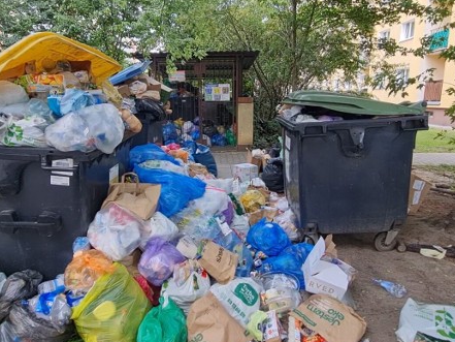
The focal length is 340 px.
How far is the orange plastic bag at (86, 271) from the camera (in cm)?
186.2
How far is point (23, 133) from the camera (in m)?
1.888
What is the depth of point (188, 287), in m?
2.025
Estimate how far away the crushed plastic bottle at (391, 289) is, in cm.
234.8
